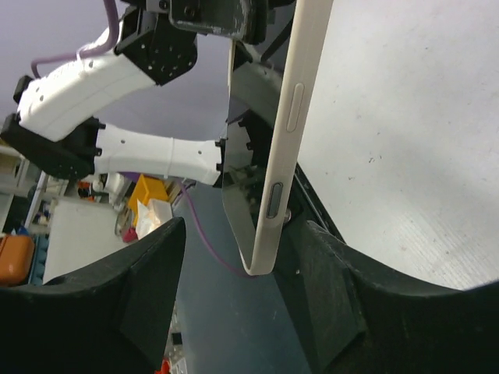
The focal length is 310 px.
Question: The cream plastic phone case at (295, 109) — depth (centimeters)? Round it.
Answer: roughly 12 cm

Question: How far across, left or right, is the cream plastic phone case at (295, 109) from the jaws (centimeters)? Round it.
Answer: 2 cm to the right

